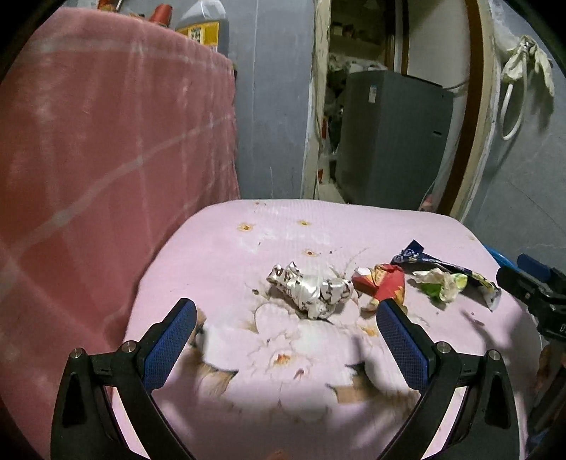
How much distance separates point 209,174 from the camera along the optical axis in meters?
0.360

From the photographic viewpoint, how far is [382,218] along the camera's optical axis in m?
0.287

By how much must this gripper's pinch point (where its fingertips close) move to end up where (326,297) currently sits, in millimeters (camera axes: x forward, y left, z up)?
(21, -31, -8)

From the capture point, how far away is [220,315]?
14.9 cm

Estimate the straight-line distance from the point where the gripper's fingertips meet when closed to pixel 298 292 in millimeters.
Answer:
27

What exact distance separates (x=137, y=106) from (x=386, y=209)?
350 millimetres

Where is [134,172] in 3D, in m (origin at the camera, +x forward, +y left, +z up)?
(0.154, 0.134, 0.059)

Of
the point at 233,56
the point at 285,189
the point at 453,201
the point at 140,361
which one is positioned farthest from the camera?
the point at 453,201

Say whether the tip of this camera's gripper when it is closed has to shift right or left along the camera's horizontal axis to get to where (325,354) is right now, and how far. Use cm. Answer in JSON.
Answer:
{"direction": "right", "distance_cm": 2.8}

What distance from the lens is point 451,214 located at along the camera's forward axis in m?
0.787

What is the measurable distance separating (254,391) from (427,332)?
13.8cm

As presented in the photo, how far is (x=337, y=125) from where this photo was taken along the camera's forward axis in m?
1.391

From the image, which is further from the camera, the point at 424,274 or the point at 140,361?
the point at 424,274

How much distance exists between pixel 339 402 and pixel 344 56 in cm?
206.3

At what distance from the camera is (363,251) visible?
229 millimetres

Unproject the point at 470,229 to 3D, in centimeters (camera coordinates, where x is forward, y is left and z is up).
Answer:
(76.5, -90.5, 4.3)

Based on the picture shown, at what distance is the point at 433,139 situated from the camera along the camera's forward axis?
0.892 m

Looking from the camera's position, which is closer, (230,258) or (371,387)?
(371,387)

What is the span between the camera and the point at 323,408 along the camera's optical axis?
9.8cm

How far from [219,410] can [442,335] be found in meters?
0.174

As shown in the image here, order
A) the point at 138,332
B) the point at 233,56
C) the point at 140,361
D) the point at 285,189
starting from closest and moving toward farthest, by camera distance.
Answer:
the point at 140,361, the point at 138,332, the point at 233,56, the point at 285,189

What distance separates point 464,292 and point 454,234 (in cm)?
12.2

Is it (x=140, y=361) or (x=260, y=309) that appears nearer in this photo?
(x=140, y=361)

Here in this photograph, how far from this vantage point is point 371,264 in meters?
0.213

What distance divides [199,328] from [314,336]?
8.2 cm

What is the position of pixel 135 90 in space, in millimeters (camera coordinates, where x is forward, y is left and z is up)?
(118, 125, 124)

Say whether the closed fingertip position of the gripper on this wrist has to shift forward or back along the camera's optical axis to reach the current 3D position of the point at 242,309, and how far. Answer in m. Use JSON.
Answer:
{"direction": "forward", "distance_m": 0.025}
